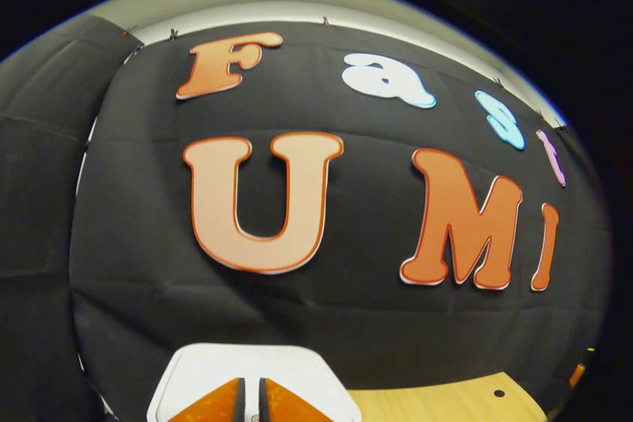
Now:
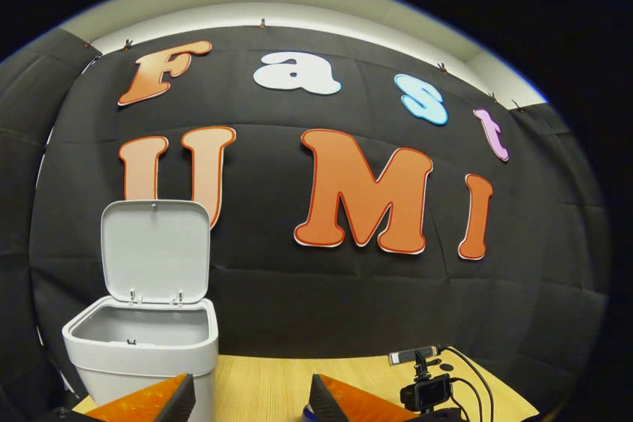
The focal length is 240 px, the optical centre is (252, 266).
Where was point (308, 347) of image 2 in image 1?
[389, 381]
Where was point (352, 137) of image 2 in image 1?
[459, 161]
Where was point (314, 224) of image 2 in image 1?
[421, 259]
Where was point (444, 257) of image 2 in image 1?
[520, 290]
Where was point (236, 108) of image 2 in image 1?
[331, 113]
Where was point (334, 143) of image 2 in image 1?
[444, 167]
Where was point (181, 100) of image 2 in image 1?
[260, 97]
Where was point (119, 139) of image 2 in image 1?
[182, 139]
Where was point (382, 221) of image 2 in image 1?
[481, 256]
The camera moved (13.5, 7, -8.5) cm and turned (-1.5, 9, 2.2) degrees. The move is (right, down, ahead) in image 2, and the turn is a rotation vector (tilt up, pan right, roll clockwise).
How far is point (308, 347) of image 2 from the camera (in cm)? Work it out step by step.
In image 1: (389, 381)
Lens distortion: too large to triangulate
Depth ~ 66.3 cm
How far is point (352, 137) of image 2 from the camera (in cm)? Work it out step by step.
In image 1: (459, 161)
Lens distortion: too large to triangulate
Depth ~ 47.5 cm
